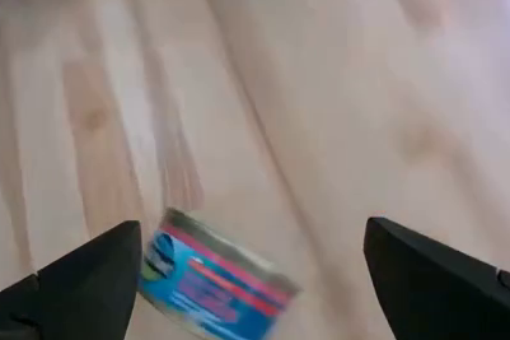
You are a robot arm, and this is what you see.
In the hand cam, gripper up or down to aim squarely at the salmon can?
down
So is the salmon can left of the fingers, or right of them?
left
Moving forward 0.048 metres along where it's aimed, does the hand stay short of the salmon can?
Yep
